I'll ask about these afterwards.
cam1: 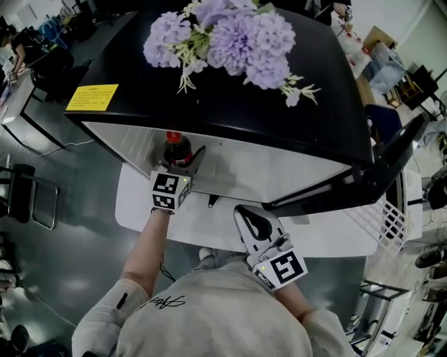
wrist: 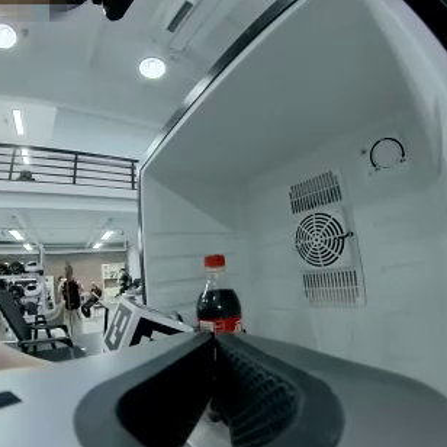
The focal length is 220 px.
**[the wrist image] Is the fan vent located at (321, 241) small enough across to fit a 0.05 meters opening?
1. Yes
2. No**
2.

